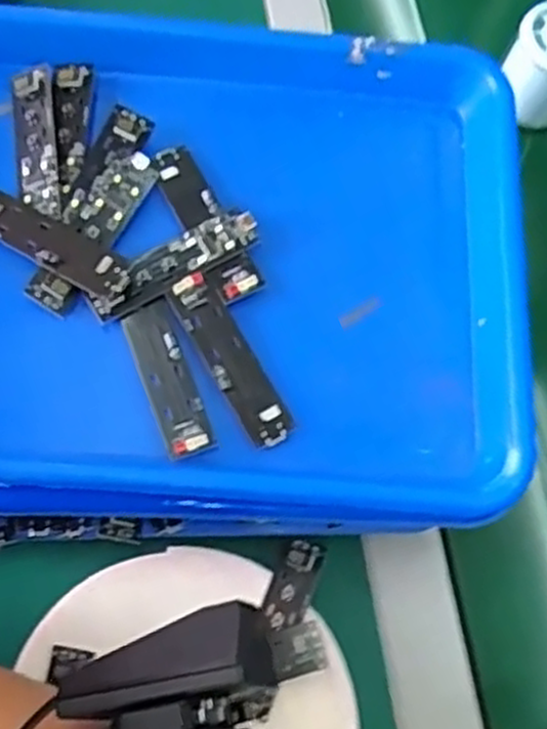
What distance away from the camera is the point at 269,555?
428mm

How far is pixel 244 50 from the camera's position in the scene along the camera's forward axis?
425 mm

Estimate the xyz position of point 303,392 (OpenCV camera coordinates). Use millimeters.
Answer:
(15, 14, 403)

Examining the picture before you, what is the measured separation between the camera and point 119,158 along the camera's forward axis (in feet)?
1.337

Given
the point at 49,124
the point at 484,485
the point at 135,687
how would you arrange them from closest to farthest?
the point at 135,687 < the point at 484,485 < the point at 49,124

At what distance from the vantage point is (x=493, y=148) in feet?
1.417

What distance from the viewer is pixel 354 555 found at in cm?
44.6

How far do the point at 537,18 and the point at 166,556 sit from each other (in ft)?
1.306

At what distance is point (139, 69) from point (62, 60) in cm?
4.1

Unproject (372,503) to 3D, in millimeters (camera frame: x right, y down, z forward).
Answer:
(47, 66, 386)

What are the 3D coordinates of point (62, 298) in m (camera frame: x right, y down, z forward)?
(-0.103, -0.032, 0.386)

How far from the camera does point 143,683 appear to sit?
259 mm

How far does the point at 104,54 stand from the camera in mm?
422

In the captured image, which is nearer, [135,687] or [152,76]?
[135,687]

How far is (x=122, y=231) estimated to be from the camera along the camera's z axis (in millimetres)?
403

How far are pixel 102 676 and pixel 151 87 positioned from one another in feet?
0.998

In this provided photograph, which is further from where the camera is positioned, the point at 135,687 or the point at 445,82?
the point at 445,82

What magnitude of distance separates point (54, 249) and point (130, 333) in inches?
2.19

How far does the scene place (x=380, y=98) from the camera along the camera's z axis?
452 mm

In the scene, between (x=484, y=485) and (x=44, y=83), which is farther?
(x=44, y=83)

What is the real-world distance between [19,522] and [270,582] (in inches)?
5.26

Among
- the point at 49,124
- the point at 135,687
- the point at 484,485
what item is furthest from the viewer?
the point at 49,124

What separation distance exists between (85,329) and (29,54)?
0.153 metres
